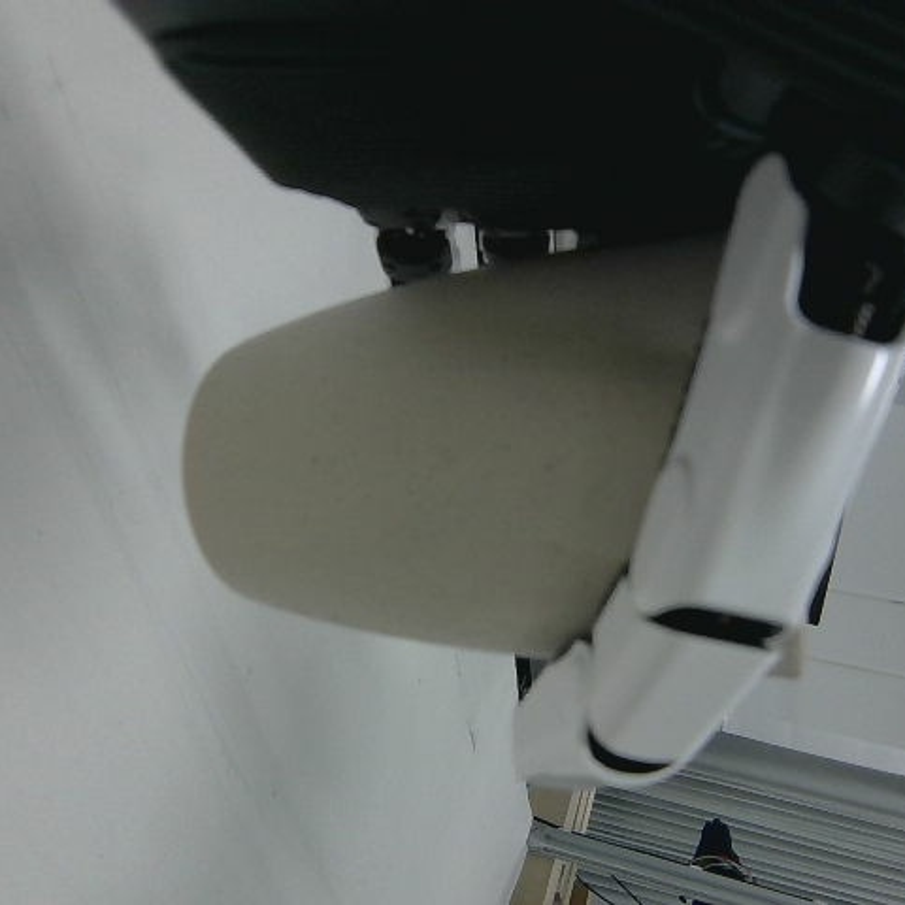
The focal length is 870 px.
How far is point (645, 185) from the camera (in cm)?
9.4
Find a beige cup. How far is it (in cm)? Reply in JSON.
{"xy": [455, 470], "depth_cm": 11.7}
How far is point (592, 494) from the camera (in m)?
0.11
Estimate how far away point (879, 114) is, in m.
0.07
